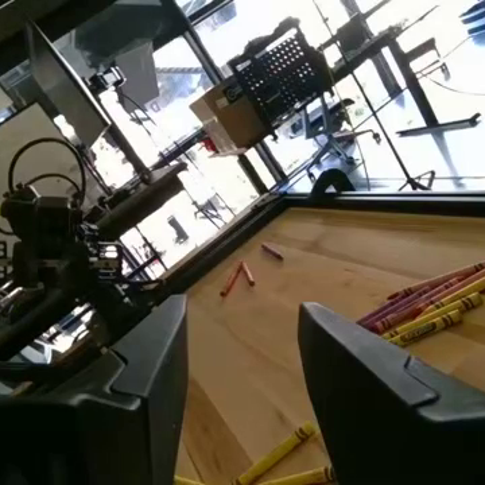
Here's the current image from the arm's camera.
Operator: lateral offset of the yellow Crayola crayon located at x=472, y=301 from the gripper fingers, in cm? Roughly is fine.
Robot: Around 19 cm to the right.
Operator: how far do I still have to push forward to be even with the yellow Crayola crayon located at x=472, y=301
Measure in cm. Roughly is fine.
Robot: About 21 cm, forward only.
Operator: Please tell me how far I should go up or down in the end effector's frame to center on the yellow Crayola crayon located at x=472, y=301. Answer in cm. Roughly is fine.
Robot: You'd move 11 cm down.
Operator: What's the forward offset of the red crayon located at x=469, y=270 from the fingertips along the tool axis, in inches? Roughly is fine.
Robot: 10 in more.
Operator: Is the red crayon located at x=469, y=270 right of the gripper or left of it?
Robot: Right for the red crayon located at x=469, y=270.
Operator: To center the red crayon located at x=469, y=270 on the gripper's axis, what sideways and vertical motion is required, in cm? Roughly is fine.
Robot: Shift 21 cm to the right and 10 cm down.
